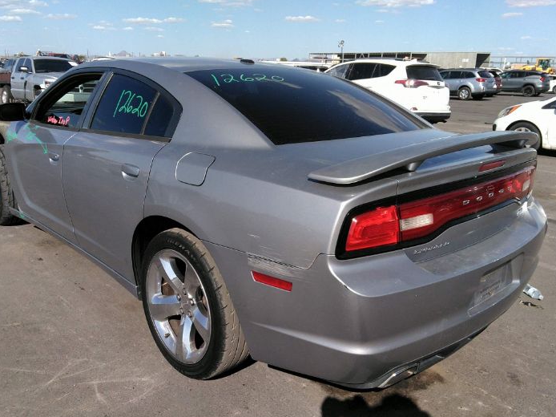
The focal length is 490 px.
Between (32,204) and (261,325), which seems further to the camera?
(32,204)

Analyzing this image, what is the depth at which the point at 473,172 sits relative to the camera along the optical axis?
217 cm

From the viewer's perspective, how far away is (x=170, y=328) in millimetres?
2733

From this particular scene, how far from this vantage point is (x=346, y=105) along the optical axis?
3021 mm

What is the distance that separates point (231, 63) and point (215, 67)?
0.31 m

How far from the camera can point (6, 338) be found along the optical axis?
2.94m

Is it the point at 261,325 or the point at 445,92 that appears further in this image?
the point at 445,92

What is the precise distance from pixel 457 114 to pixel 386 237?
17312mm

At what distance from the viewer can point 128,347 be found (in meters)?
2.86

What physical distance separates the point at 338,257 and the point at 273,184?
42 cm

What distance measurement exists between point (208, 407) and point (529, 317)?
226 cm

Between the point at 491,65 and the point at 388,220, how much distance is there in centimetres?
5966

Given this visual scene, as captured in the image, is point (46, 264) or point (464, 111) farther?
point (464, 111)

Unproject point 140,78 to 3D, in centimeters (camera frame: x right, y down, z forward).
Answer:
(-84, -79, 297)

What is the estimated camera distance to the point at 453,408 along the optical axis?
7.84 feet

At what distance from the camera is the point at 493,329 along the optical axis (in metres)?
3.14

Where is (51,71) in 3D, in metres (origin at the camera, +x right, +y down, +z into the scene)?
(-7.34, -4.43, 15.75)

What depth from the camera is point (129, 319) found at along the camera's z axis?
3170 mm

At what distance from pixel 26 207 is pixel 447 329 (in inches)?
142

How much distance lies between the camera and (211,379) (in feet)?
8.42

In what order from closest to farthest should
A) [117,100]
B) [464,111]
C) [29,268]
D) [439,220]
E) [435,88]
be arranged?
[439,220] < [117,100] < [29,268] < [435,88] < [464,111]

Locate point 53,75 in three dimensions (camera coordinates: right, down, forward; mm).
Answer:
(-6873, -4053, 14849)

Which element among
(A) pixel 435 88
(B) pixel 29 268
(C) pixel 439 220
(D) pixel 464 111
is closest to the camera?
(C) pixel 439 220
